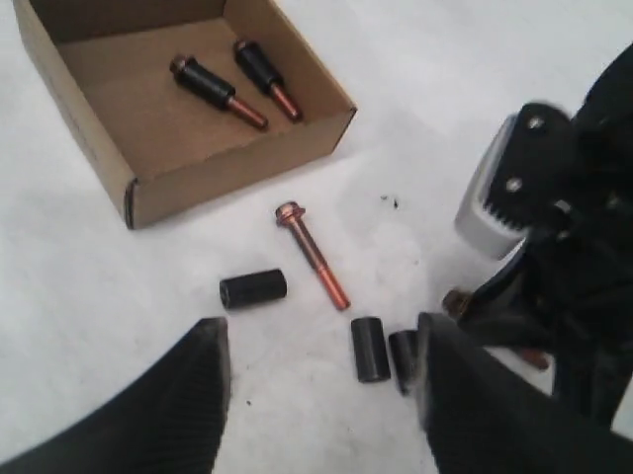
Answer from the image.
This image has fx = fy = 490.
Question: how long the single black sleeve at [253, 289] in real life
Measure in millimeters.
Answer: 36 mm

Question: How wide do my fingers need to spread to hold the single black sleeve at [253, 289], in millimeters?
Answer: 17 mm

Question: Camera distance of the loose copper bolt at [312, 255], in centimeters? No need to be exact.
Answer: 28 cm

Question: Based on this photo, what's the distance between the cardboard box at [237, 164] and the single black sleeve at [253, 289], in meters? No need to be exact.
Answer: 0.07 m

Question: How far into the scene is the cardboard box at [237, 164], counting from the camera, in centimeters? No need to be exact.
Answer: 27 cm

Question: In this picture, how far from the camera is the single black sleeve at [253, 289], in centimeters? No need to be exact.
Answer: 26 cm

